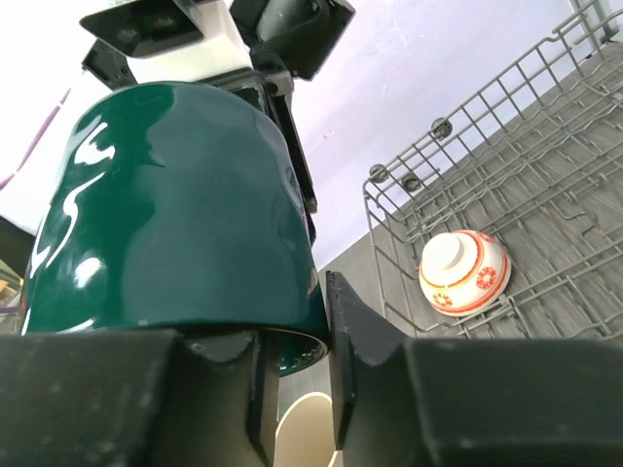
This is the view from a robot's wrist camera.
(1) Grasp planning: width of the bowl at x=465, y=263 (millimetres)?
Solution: 102 millimetres
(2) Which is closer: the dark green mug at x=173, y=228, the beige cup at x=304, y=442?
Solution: the dark green mug
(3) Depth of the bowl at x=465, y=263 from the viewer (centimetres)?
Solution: 42.9 centimetres
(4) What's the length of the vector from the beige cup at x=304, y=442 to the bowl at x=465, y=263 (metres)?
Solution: 0.256 metres
